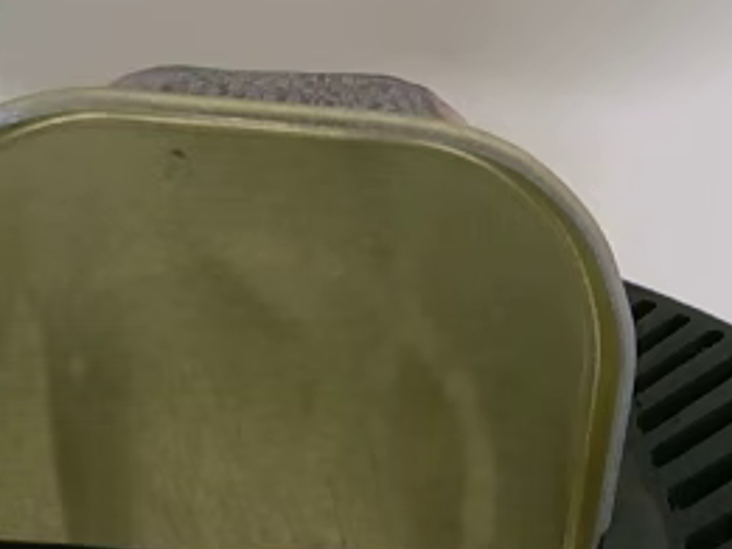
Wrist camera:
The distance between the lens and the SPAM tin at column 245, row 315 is 0.080 metres.
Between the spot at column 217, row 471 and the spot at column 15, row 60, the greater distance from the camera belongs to the spot at column 15, row 60.
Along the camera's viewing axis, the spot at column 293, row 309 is 0.080 metres out.
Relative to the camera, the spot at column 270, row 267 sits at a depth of 0.079 metres.
